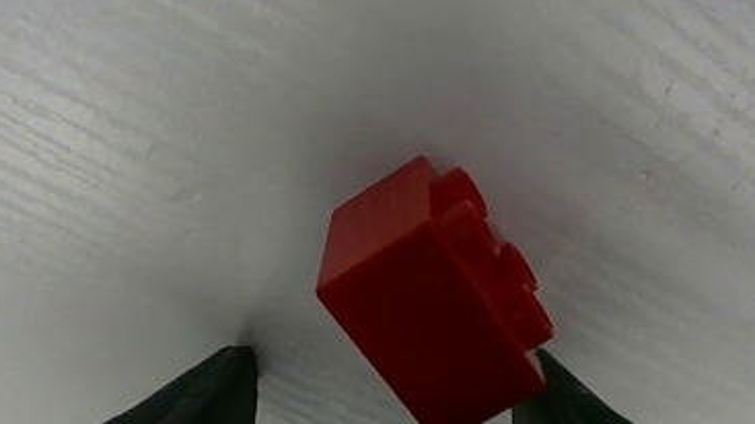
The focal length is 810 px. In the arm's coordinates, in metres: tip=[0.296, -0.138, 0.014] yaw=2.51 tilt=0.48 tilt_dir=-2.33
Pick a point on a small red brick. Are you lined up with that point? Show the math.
Small red brick: at (430, 295)
Spot straight below the gripper: (377, 363)
Error right in the image ≈ 0.007 m
Error up in the image ≈ 0.029 m
Image right, in the arm's axes = (cos(yaw), sin(yaw)) = (cos(2.51), sin(2.51)) = (-0.807, 0.590)
Image up, in the arm's axes = (-sin(yaw), cos(yaw)) = (-0.590, -0.807)
Move = error right · image right + error up · image up = 0.007 · (-0.807, 0.590) + 0.029 · (-0.590, -0.807) = (-0.023, -0.019) m
Target = tip + move = (0.296, -0.138) + (-0.023, -0.019) = (0.273, -0.157) m
Distance to move = √((-0.023)² + (-0.019)²) = 0.030 m
Lined up (within 0.02 m)? 0.030 ≥ 0.02, so no
